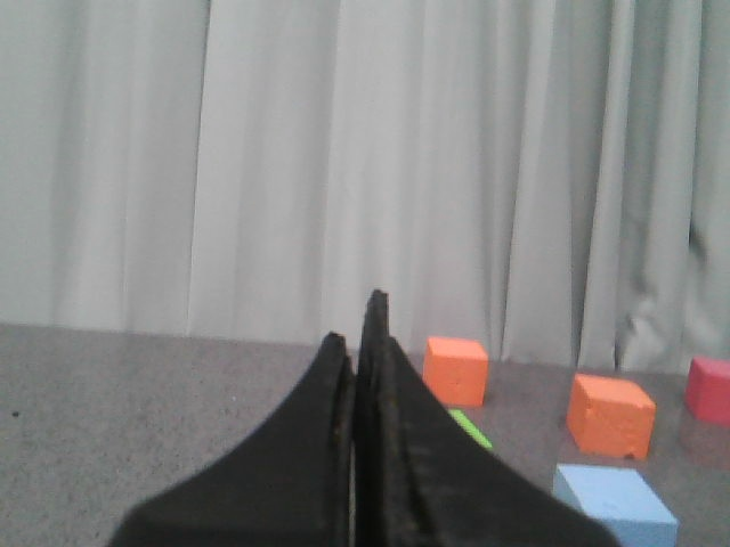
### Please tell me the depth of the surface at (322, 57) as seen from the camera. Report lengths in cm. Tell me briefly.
From the viewpoint of this photo, the surface at (322, 57) is 74.1 centimetres away.

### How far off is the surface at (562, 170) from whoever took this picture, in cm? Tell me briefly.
The estimated depth of the surface at (562, 170) from the camera is 74.4 centimetres.

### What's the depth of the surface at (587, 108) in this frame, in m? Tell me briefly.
The surface at (587, 108) is at a depth of 0.746 metres.

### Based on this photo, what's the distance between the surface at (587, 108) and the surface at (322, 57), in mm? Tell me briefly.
The estimated distance from the surface at (322, 57) to the surface at (587, 108) is 358 millimetres.

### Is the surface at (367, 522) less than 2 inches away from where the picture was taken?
No.

